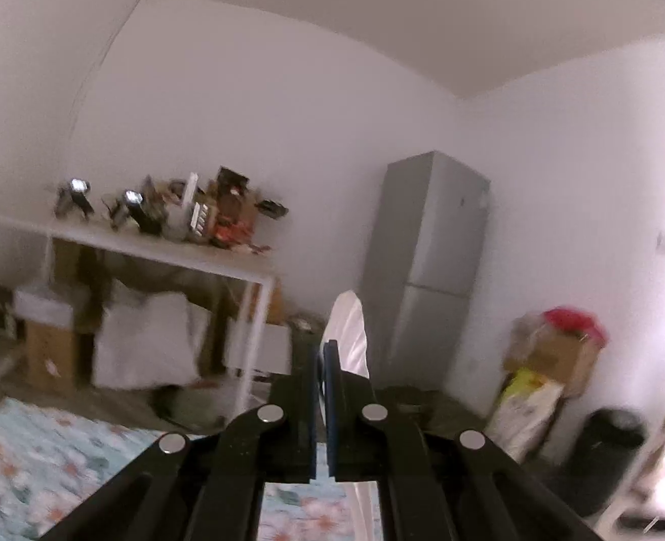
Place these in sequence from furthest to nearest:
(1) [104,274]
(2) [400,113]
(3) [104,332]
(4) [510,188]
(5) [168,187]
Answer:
(2) [400,113] > (4) [510,188] > (5) [168,187] > (1) [104,274] > (3) [104,332]

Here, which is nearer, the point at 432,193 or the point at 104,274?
the point at 104,274

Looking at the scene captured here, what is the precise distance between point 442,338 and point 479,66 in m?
2.412

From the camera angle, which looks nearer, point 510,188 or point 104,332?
point 104,332

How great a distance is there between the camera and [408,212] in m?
2.132

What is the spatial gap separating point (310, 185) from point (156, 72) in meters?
1.610

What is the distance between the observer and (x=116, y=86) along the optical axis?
5.703 ft

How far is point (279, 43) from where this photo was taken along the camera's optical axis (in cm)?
209.2

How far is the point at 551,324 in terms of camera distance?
1373 mm

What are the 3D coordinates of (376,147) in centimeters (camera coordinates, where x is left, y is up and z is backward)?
(-37.5, 102.2, -244.5)

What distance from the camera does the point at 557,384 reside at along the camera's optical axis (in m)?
1.178

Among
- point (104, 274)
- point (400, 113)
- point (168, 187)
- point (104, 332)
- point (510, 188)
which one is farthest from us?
point (400, 113)

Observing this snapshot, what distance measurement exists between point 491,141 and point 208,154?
2355 mm

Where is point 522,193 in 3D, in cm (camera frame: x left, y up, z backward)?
(-146.0, 59.1, -201.4)

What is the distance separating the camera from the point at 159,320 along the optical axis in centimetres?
124.9

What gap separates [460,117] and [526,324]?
225.4 centimetres

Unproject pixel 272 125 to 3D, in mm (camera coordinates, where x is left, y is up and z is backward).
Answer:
(442, 1094, -2136)

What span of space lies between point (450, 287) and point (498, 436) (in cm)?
109.3

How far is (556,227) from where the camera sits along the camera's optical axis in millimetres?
1714

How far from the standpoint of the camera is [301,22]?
6.982ft

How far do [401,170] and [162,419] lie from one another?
7.400 ft

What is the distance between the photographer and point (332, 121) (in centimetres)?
229.5

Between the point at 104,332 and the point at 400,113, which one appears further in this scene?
the point at 400,113
